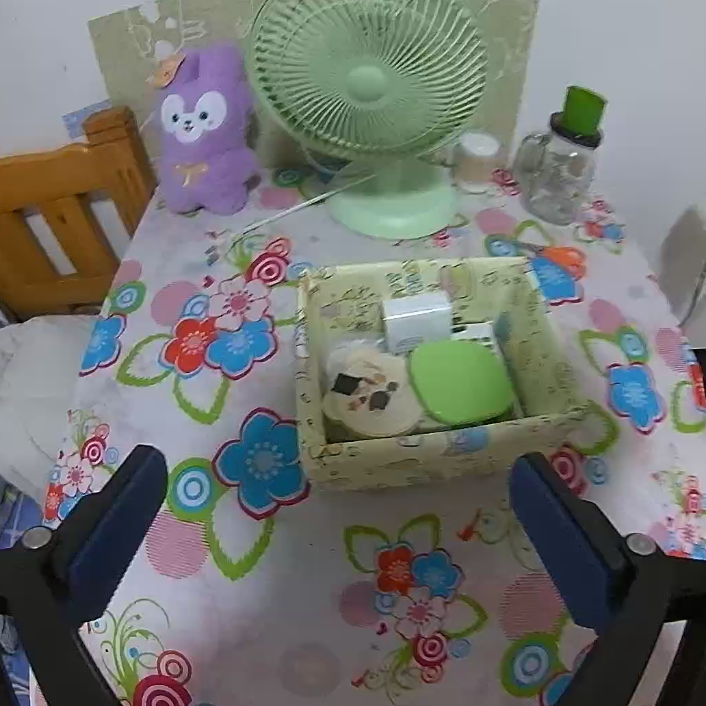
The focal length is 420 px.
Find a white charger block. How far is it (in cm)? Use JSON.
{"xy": [419, 319], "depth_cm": 34.1}
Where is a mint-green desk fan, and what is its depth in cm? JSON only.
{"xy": [366, 50], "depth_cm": 27.9}
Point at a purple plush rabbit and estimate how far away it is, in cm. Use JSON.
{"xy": [206, 165], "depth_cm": 48.2}
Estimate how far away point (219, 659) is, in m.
0.240
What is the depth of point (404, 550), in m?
0.292
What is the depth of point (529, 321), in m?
0.322
